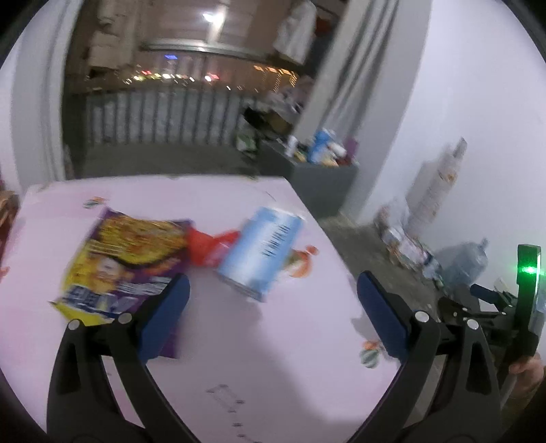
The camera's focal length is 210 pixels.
I need to know which of the railing at pixel (153,119) and the point at (378,241) is farther from the camera. Answer: The railing at pixel (153,119).
Is the point at (143,259) less than 0.5 m from the camera? Write 1 for yes and 0 for no. Answer: 1
How far back from the lens is the pink-topped table at pixel (238,340)? Answer: Roughly 0.22 m.
Does the point at (106,309) or the point at (359,222) sit farther from the camera? Answer: The point at (359,222).
how far apart the point at (143,259) and the railing at pixel (153,119) Answer: Roughly 2.19 m.
Which is farther out, the point at (370,234) or the point at (132,207)? Answer: The point at (370,234).
1.1 m: is the point at (339,224) farther than that from the camera? Write 1 for yes and 0 for no. Answer: 1
